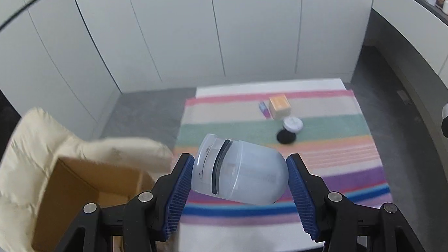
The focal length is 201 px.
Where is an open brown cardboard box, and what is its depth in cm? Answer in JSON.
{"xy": [78, 200], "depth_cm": 39.2}
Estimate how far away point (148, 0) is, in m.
0.914
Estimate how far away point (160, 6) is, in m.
0.948
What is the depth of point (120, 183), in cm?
40.9
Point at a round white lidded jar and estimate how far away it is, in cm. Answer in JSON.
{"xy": [292, 124], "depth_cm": 55.3}
